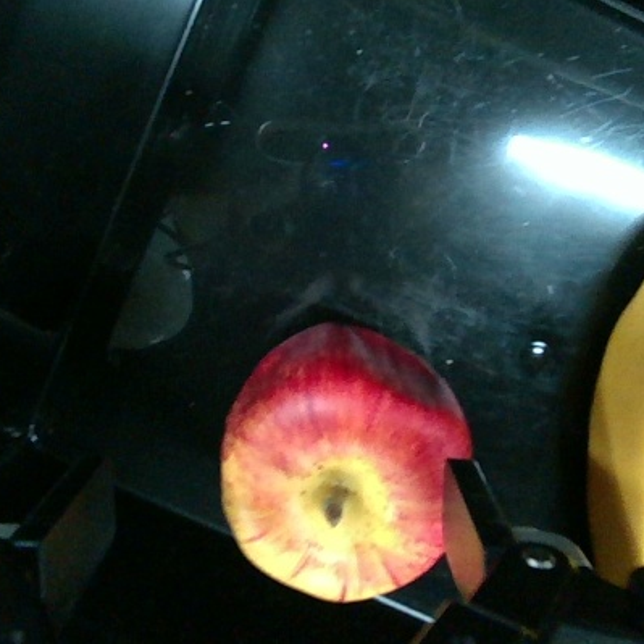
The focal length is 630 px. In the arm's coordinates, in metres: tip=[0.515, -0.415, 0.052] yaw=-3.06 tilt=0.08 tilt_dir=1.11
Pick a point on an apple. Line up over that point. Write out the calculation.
Apple: at (334, 468)
Going straight down, the gripper lands at: (277, 500)
Error right in the image ≈ 0.015 m
Error up in the image ≈ 0.014 m
Image right, in the arm's axes = (cos(yaw), sin(yaw)) = (cos(-3.06), sin(-3.06)) = (-0.997, -0.082)
Image up, in the arm's axes = (-sin(yaw), cos(yaw)) = (0.082, -0.997)
Move = error right · image right + error up · image up = 0.015 · (-0.997, -0.082) + 0.014 · (0.082, -0.997) = (-0.014, -0.015) m
Target = tip + move = (0.515, -0.415) + (-0.014, -0.015) = (0.501, -0.430) m
Distance to move = √((-0.014)² + (-0.015)²) = 0.021 m
Lined up already (within 0.02 m)? 0.021 ≥ 0.02, so no
